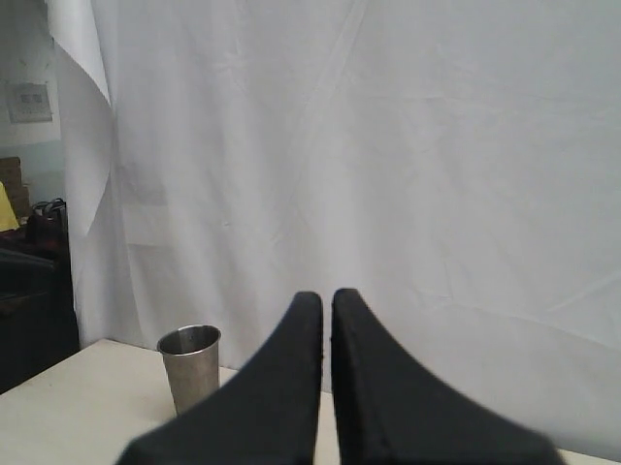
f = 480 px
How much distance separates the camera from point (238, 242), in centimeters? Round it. Maybe 78 centimeters.
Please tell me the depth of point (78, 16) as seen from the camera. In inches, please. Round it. Roughly 33 inches from the viewpoint.
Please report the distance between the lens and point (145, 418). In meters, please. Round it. It's 0.73 meters away.
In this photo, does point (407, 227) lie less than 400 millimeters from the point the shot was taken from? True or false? false
